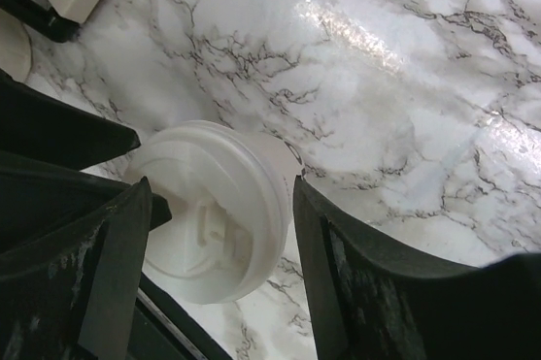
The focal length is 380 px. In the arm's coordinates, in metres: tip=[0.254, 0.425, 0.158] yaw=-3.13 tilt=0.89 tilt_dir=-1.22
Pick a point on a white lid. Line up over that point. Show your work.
White lid: at (219, 247)
Going straight down, the gripper lands at: (237, 184)
Gap right in the image ≈ -0.009 m
Gap up in the image ≈ -0.029 m
Image right, in the arm's axes = (cos(yaw), sin(yaw)) = (cos(-3.13), sin(-3.13)) = (-1.000, -0.012)
Image up, in the arm's axes = (-sin(yaw), cos(yaw)) = (0.012, -1.000)
Move = gap right × image right + gap up × image up = -0.009 × (-1.000, -0.012) + (-0.029) × (0.012, -1.000) = (0.009, 0.029) m
Goal = tip + move = (0.254, 0.425) + (0.009, 0.029) = (0.263, 0.454) m
Distance to move = √(0.009² + 0.029²) = 0.030 m
Lined up to begin with (within 0.02 m)? 0.030 ≥ 0.02, so no
